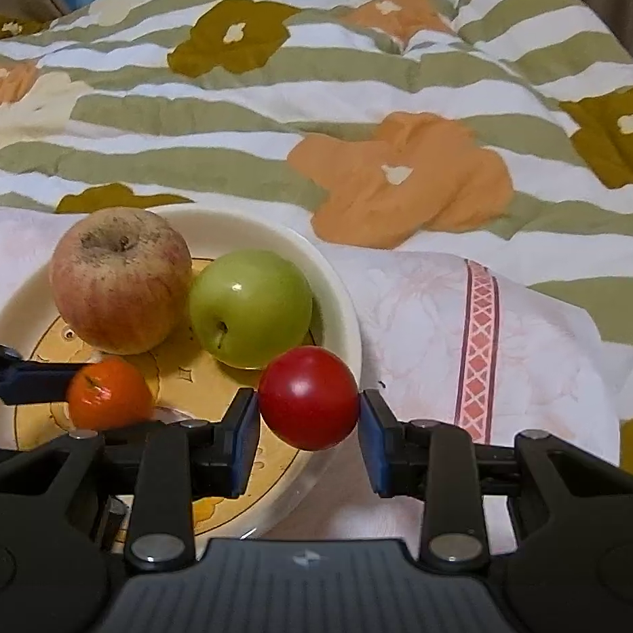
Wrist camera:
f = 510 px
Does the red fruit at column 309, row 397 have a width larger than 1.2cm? yes
